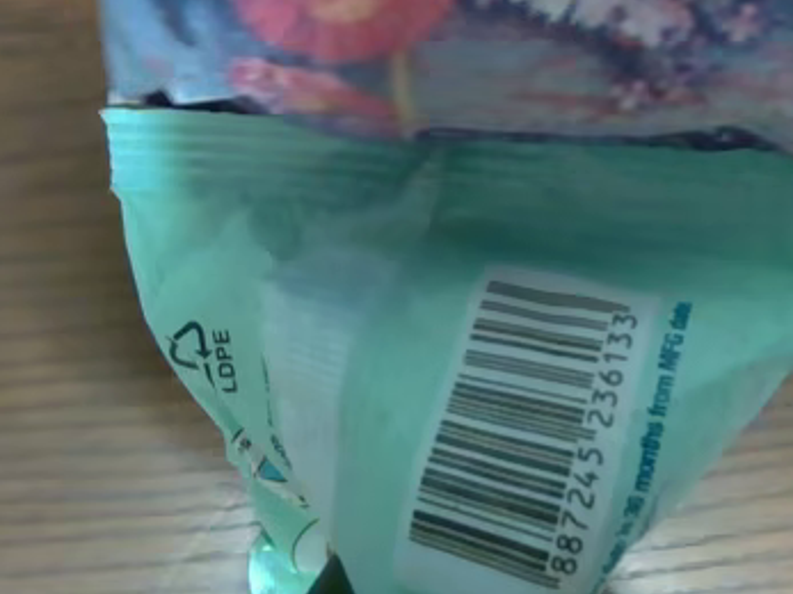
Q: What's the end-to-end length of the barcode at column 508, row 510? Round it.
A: 1 inch.
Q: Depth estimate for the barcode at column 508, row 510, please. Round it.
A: 3 inches.
